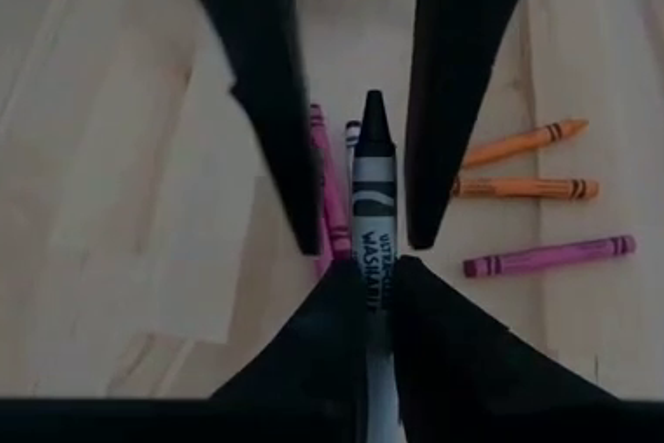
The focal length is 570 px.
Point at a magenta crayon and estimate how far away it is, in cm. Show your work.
Pixel: (532, 260)
Edges: (464, 271), (634, 243)
Span in the image = sqrt((634 - 464)^2 + (271 - 243)^2) = 172 px
True span ≈ 8.1 cm
Distance from the camera = focal length * true span / span in the image = 570 * 8.1 / 172 = 26.8 cm
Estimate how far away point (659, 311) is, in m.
0.252
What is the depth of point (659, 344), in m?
0.246
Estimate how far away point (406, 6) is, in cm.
32.9
